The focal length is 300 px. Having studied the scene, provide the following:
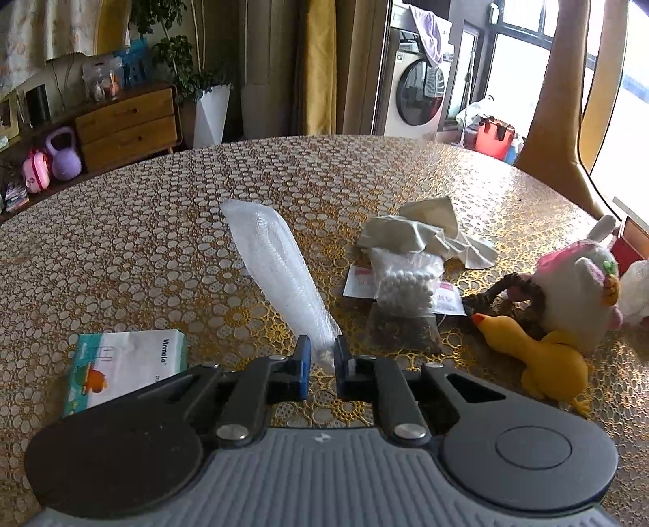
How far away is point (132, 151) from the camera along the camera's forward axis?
1.151 meters

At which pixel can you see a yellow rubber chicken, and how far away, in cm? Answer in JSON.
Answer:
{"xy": [540, 365], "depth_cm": 16.6}

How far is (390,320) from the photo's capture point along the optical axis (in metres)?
0.198

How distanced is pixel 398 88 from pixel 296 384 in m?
1.780

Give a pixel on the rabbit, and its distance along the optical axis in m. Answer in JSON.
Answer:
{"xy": [576, 291], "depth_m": 0.163}

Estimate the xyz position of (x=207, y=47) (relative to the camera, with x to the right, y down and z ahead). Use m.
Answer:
(-0.584, -1.137, 1.159)

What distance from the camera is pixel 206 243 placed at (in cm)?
26.8

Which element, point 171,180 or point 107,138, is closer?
point 171,180

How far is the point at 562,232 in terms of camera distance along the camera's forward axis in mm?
346

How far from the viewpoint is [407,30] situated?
1.227 m

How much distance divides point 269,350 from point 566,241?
0.416 meters

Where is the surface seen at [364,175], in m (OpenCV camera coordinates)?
(0.056, -0.125, 0.388)

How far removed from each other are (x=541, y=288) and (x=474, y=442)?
21.0cm

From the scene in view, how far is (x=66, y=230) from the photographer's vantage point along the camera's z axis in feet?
0.891

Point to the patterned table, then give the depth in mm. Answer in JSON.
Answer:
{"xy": [142, 226], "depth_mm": 282}

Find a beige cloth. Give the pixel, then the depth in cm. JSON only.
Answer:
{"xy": [426, 234], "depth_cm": 24.8}

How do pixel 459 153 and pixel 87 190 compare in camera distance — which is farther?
pixel 459 153

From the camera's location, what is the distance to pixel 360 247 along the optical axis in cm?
27.4

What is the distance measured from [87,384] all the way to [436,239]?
0.929 feet

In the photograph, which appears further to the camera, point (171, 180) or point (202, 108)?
point (202, 108)

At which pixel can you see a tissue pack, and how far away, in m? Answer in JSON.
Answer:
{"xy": [122, 369], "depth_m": 0.145}

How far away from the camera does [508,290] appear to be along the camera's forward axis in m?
0.231
